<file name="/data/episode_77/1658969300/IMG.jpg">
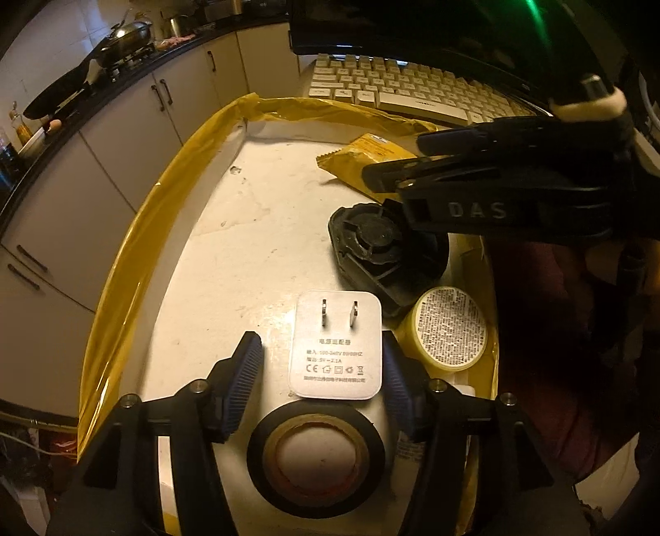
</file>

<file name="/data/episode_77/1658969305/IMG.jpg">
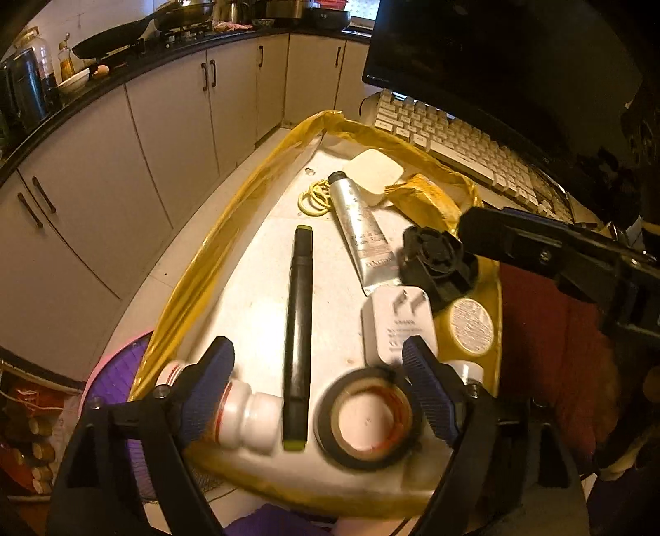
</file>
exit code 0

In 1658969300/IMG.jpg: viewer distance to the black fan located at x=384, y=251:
12.5 centimeters
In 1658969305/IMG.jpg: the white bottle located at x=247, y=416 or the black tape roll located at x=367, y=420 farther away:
the black tape roll
